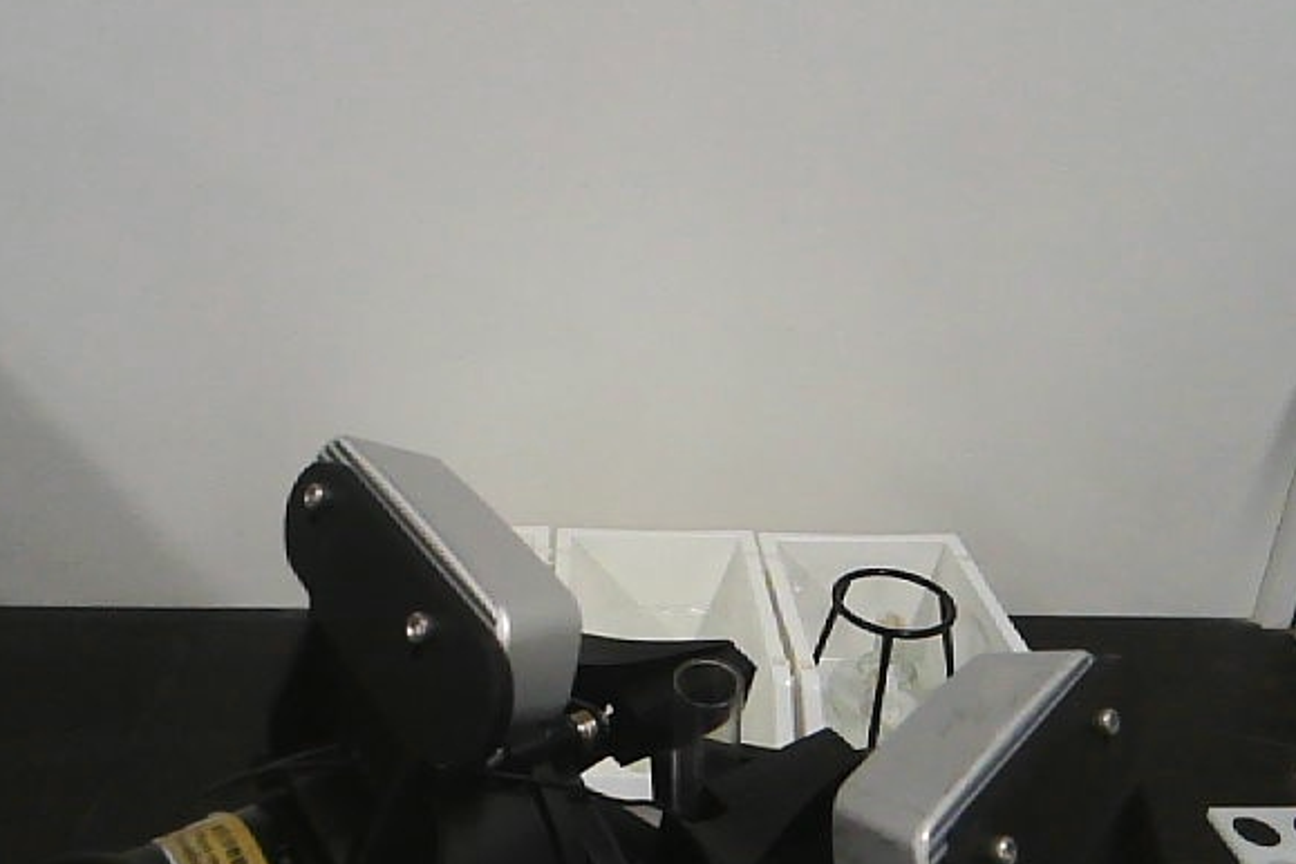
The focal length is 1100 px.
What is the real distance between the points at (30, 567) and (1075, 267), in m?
0.90
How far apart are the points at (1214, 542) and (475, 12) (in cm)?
72.7
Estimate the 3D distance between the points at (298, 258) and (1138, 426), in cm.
67.7
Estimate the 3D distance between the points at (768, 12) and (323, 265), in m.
0.37
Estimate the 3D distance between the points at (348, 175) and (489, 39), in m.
0.14
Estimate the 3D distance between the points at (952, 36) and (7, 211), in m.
0.70
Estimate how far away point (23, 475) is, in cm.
92.1
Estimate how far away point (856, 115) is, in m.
0.79
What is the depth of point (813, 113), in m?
0.79
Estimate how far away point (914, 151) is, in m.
0.80
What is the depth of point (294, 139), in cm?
80.3
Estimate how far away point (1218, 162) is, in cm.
80.0
